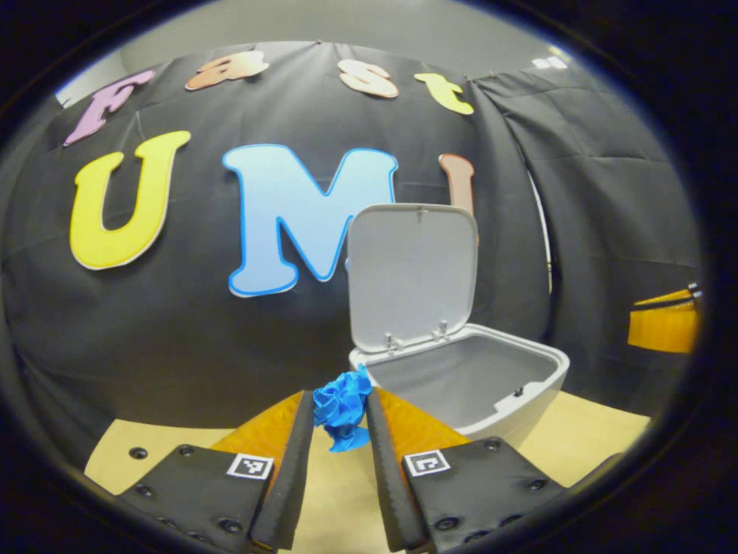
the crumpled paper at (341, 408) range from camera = 123 millimetres.
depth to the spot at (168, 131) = 332 millimetres.
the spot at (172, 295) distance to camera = 357 millimetres.
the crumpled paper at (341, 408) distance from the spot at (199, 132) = 644 millimetres.
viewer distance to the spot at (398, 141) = 592 millimetres.
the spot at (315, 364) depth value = 472 millimetres.
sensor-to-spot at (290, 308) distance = 451 millimetres.
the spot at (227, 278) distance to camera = 402 millimetres.
